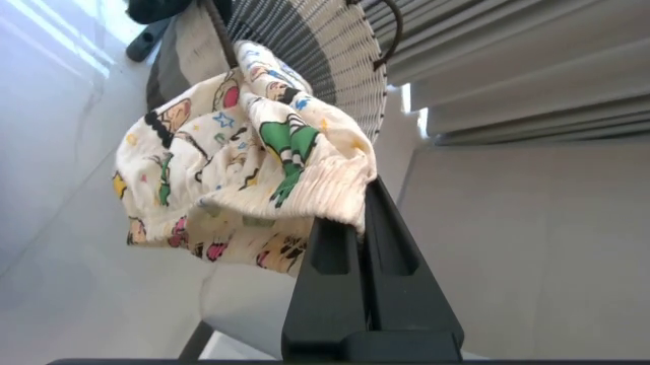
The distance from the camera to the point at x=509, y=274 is 106.7 centimeters.
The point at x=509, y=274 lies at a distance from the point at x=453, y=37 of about 84.7 centimeters.
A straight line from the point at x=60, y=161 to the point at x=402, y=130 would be 127.8 centimeters long.
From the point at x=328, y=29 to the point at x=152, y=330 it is 82.4 centimeters.
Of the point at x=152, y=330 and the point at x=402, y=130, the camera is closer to the point at x=152, y=330.
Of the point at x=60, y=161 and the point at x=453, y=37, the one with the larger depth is the point at x=453, y=37.
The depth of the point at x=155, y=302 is 79.1 centimeters.
